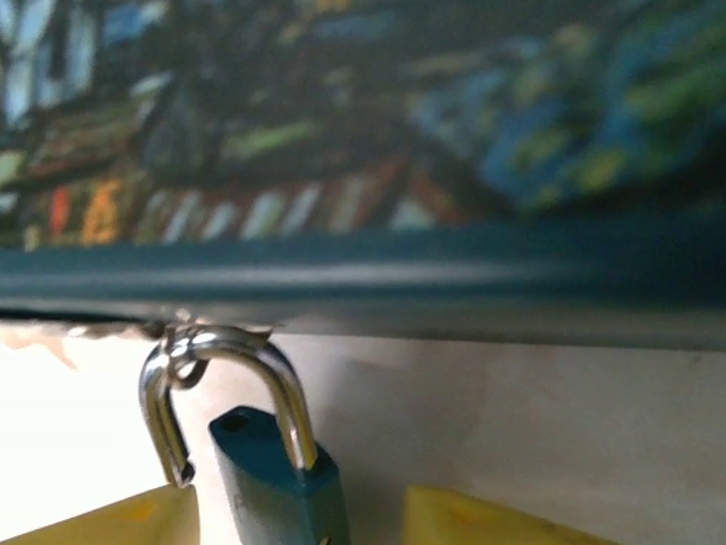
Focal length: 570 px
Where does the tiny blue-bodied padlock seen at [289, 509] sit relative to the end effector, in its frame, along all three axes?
left by 0.2 cm / up by 1.2 cm / back by 1.1 cm
